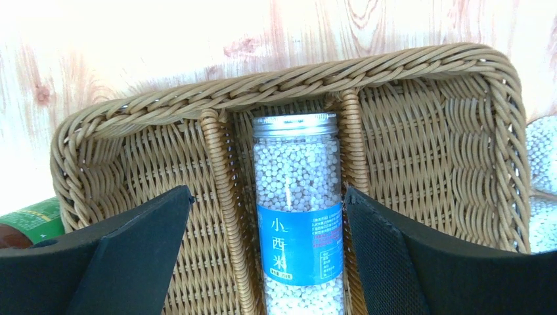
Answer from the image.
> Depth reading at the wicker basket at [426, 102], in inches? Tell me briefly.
About 8.7 in from the camera.
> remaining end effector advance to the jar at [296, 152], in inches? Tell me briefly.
1.2 in from the fingertips.
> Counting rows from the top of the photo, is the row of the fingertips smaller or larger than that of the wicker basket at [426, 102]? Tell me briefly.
The row number is larger for the fingertips.
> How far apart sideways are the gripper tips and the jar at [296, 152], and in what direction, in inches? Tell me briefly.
Looks like 0.7 in right.
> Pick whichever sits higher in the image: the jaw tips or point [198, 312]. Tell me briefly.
The jaw tips are higher in the image.
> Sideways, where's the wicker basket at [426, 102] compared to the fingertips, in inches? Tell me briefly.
About 4.9 in right, I think.
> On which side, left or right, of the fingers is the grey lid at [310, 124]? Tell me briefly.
right
